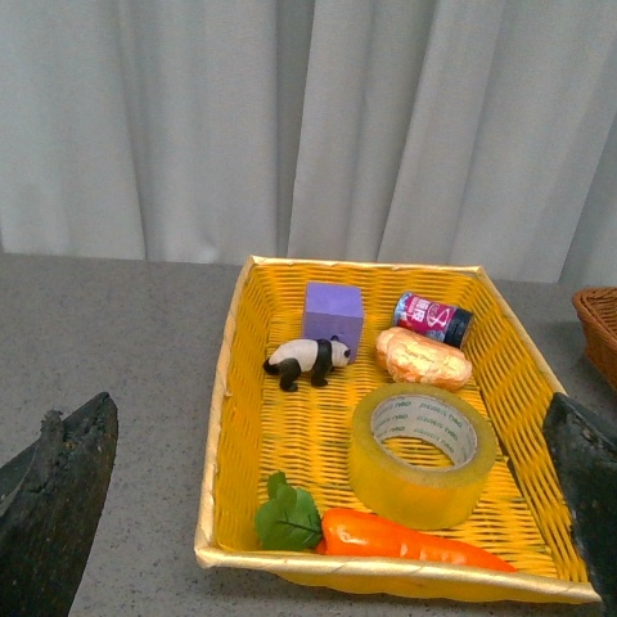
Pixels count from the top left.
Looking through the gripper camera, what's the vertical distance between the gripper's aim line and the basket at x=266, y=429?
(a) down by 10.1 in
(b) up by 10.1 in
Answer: (a)
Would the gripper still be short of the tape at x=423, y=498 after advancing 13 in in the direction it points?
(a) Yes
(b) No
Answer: (b)
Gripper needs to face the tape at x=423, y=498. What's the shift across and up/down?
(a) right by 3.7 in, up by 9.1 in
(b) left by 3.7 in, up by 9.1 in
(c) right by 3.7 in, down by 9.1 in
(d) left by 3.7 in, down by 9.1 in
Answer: (c)
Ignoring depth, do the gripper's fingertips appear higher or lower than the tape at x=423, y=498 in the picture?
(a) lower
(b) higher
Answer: (b)
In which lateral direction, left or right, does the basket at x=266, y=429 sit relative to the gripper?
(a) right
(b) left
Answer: (b)
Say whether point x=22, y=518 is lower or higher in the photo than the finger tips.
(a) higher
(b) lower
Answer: (b)
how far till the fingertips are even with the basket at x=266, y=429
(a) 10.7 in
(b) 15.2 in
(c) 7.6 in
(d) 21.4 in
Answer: (a)
